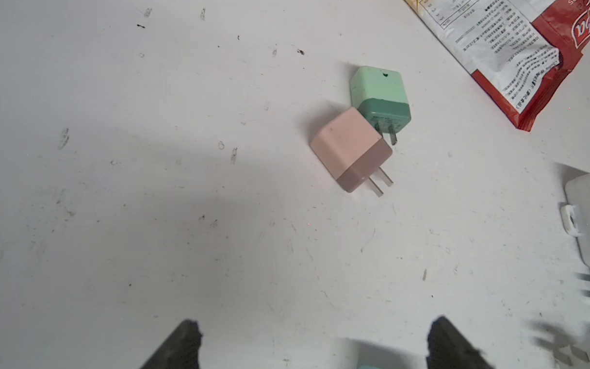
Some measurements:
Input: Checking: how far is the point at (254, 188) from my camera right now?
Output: roughly 224 mm
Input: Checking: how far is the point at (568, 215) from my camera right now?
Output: roughly 295 mm
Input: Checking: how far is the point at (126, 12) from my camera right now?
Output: roughly 237 mm
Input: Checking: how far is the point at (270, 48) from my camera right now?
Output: roughly 265 mm
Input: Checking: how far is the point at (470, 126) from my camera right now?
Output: roughly 305 mm
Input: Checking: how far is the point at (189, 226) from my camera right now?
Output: roughly 206 mm
